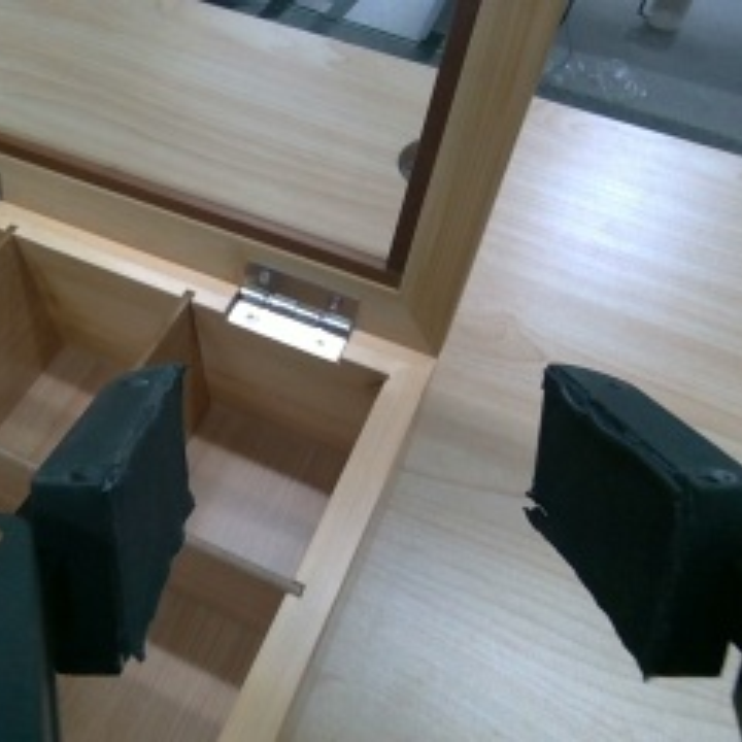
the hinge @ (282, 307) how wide Probably around 0.021 m.
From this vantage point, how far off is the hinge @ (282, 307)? The hinge @ (282, 307) sits about 0.212 m away.
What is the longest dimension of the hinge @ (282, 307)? I'd guess 0.038 m.
